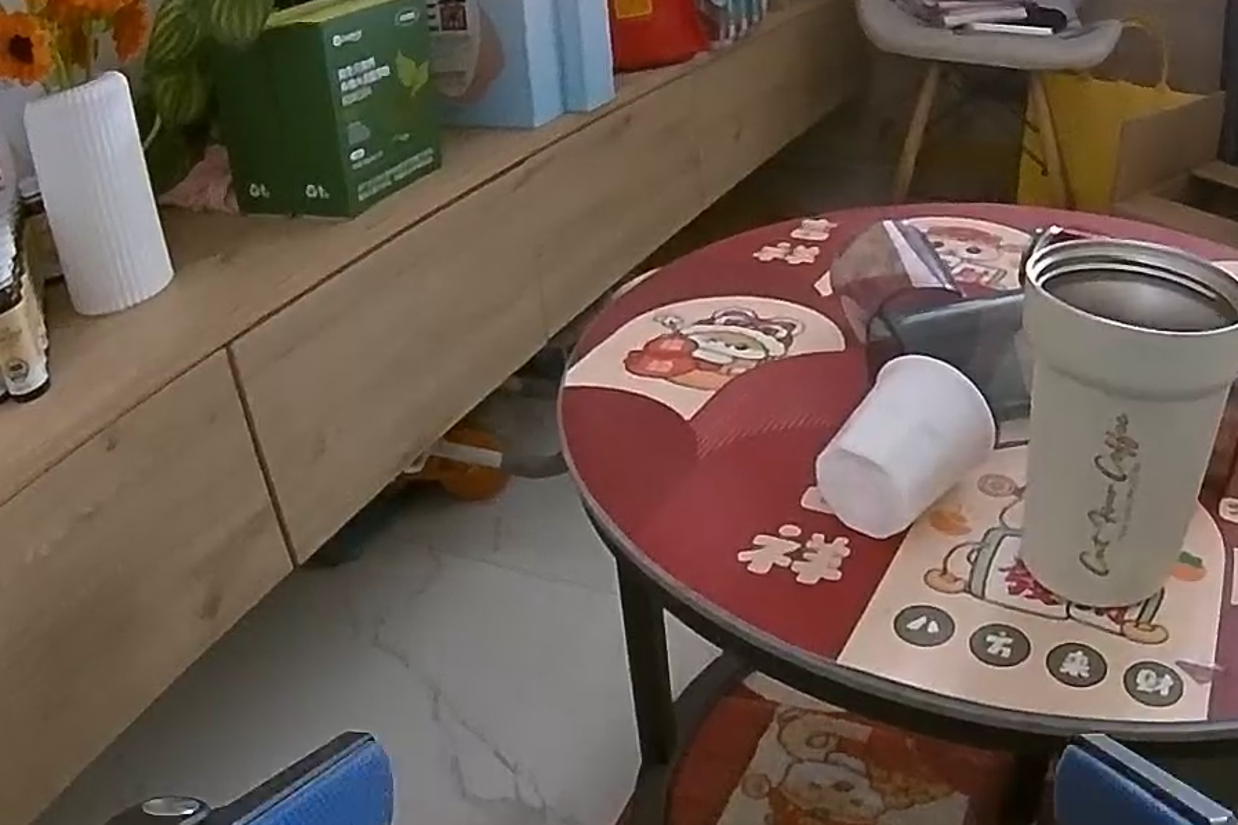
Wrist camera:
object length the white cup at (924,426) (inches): 3.5
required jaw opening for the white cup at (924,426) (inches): 2.2
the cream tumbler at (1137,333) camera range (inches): 13.2
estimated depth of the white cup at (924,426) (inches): 17.9
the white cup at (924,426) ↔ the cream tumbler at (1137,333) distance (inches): 5.2
